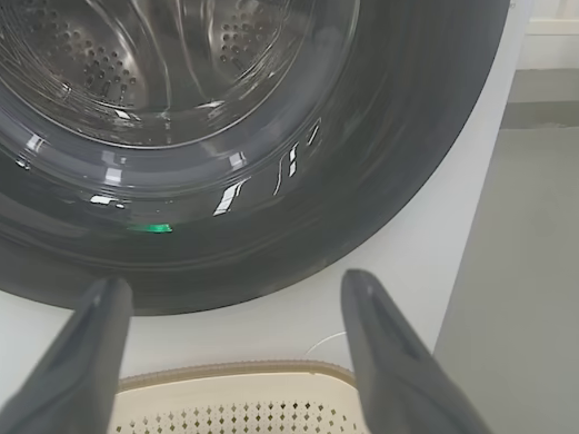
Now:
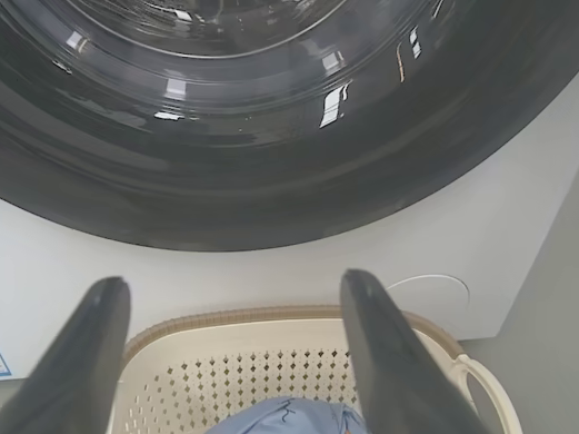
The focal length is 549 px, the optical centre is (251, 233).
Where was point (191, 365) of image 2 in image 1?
[139, 423]
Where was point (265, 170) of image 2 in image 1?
[195, 241]
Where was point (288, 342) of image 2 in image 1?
[225, 397]
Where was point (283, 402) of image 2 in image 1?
out of view
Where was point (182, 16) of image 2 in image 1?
[123, 113]
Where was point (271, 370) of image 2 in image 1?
[213, 424]
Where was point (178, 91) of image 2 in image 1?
[114, 178]
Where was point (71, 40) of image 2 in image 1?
[26, 135]
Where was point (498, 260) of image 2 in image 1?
[413, 314]
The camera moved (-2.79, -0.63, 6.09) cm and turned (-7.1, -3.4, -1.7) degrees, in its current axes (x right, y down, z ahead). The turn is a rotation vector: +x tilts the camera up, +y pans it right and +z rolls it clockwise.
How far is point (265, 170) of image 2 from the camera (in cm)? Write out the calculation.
Same point in image 1: (195, 241)
Lens distortion: small
Corrected for the turn = (195, 241) rotated by (7.1, 3.4, 1.7) degrees = (228, 172)
Shift in x = 228 - 265 = -37 px
Pixels from centre = 228 - 251 = -23 px
Depth = (focal length * move right - pixels from centre * move ahead) / shift = (549 * (-2.79) - (-23) * 6.09) / (-37) = (-1531.71 - (-140.07)) / (-37) = -1391.64 / (-37) = 37.6 cm
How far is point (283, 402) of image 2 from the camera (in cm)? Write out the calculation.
Same point in image 1: out of view, so can't triangulate
Depth by eye: about 43.8 cm
